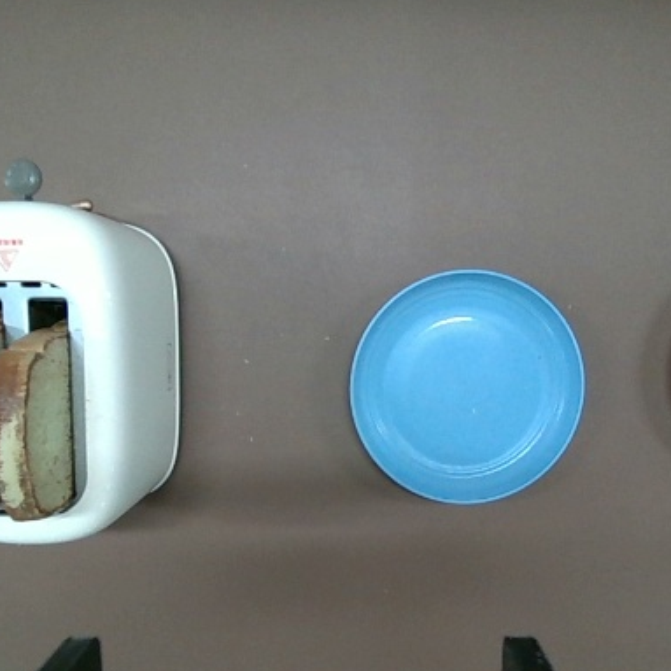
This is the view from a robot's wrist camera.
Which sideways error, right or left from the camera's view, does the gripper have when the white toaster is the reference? right
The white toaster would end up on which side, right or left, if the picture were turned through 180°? right
